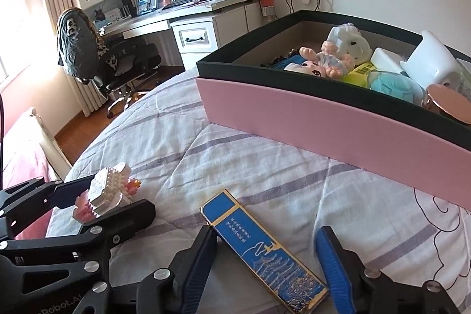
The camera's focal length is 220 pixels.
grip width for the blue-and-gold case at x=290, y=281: 1.8 cm
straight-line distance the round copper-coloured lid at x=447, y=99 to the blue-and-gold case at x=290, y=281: 14.9 cm
